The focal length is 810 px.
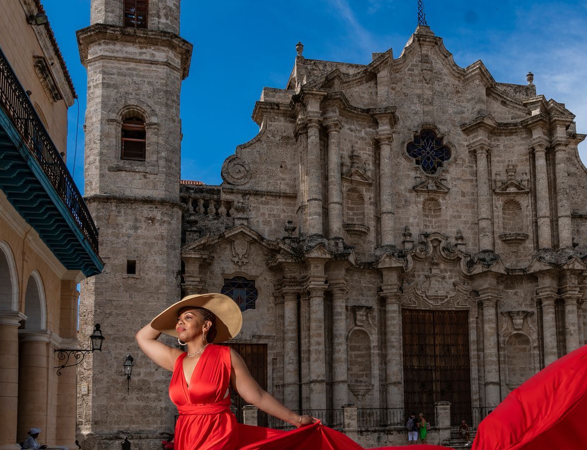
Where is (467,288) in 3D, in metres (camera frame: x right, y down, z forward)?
(5.95, 2.14, 27.20)

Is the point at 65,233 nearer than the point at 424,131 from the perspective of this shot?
Yes

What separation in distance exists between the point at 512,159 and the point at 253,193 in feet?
31.7

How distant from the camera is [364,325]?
26.2m

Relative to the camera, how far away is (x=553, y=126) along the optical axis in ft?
95.1

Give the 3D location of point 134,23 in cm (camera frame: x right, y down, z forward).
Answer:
(-500, -636, 2670)

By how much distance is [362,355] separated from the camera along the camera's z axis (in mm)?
26128

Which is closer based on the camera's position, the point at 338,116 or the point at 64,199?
the point at 64,199

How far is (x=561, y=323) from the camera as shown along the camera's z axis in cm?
2725

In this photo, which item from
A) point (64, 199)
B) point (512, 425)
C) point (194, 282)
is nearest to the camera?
point (512, 425)

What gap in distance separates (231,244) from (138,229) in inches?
120

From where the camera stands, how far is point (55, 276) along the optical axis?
20.8 meters

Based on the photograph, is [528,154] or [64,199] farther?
[528,154]

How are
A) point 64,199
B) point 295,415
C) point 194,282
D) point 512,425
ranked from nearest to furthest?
1. point 295,415
2. point 512,425
3. point 64,199
4. point 194,282

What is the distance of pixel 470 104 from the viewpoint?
97.2ft

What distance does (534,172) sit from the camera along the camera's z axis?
28.9m

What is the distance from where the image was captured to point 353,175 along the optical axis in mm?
27556

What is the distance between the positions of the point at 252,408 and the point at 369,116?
11088mm

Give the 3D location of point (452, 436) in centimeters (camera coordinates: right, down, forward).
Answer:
(507, 677, 2521)

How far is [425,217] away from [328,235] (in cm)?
394

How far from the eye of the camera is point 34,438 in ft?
58.4

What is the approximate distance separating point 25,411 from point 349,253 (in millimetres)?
11240

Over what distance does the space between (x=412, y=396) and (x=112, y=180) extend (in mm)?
11639
